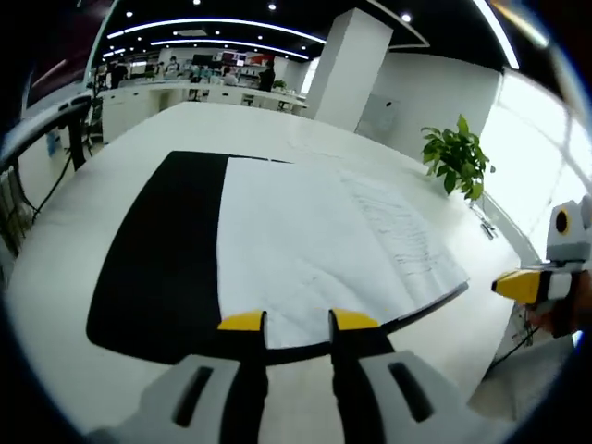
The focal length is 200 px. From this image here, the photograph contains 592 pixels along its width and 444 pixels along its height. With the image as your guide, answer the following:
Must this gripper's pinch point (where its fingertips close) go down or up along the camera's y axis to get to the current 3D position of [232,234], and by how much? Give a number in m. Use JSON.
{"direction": "up", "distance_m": 0.047}

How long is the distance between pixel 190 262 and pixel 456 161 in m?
0.919

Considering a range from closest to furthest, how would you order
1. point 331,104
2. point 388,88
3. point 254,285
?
point 254,285, point 331,104, point 388,88

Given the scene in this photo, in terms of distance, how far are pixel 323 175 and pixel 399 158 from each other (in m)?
0.856

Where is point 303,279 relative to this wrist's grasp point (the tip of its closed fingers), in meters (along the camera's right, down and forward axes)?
(0.001, -0.009, 0.048)

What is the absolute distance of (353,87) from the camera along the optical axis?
7.396 ft

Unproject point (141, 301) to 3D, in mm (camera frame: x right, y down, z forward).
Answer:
(-117, 59, 100)

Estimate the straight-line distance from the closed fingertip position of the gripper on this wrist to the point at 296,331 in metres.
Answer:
0.024

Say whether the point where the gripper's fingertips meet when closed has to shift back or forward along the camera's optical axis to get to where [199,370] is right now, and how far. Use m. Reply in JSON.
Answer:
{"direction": "back", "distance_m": 0.069}

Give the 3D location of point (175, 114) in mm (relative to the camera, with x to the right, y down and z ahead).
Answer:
(-416, -365, 487)

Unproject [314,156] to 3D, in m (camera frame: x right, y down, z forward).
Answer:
(0.039, -0.153, 0.438)

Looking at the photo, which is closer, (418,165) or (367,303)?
(367,303)

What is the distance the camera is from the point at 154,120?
0.404 meters

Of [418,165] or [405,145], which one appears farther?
[405,145]

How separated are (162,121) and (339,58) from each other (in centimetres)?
262.9

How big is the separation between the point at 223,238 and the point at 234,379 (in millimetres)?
141

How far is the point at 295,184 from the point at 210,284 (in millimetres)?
195

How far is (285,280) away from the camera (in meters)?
0.157

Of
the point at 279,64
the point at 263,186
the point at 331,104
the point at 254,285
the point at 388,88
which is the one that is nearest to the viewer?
the point at 254,285

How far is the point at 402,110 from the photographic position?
2502 millimetres

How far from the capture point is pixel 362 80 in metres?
2.182

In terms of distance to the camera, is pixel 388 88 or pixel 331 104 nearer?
pixel 331 104

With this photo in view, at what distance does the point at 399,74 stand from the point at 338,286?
4.005 metres

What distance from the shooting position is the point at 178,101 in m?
2.432

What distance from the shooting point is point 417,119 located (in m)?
2.276

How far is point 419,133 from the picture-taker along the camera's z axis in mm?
2283

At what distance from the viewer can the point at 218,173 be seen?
261mm
